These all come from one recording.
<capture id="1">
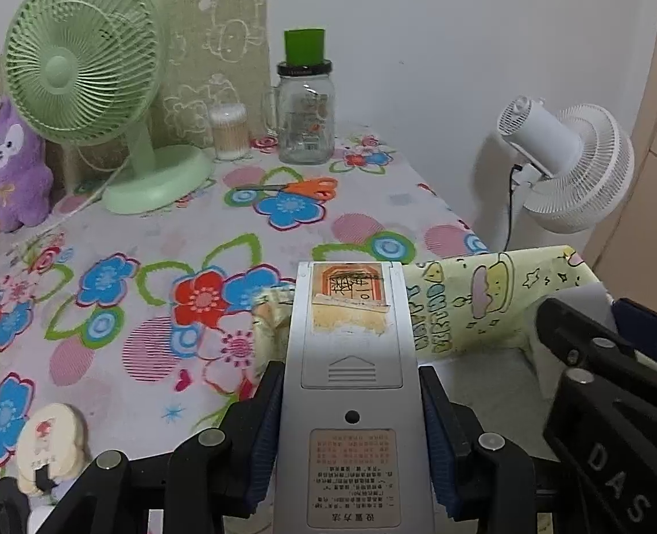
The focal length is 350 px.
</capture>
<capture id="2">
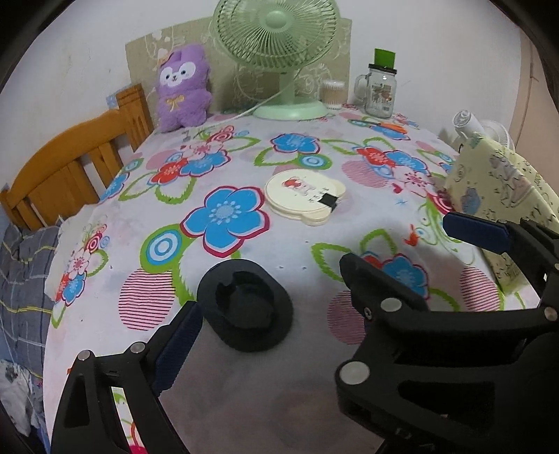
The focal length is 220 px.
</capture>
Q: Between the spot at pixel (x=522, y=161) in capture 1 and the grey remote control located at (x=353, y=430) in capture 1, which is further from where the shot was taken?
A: the spot at pixel (x=522, y=161) in capture 1
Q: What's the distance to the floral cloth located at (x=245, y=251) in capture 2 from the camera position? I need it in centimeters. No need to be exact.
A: about 17 centimetres
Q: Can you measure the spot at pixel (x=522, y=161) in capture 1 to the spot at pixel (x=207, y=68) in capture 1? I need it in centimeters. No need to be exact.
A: about 58 centimetres
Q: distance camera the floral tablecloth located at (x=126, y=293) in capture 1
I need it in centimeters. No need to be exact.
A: about 30 centimetres
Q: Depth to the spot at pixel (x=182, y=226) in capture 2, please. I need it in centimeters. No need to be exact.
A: about 19 centimetres
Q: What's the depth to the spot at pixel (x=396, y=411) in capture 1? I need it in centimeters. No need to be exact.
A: about 10 centimetres
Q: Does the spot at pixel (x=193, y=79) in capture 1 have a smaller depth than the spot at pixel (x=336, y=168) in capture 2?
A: no
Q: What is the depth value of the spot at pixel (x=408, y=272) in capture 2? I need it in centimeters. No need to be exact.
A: about 15 centimetres
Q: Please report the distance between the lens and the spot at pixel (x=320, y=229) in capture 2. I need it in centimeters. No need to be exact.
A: about 18 centimetres
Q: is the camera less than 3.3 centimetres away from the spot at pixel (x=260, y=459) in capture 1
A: no
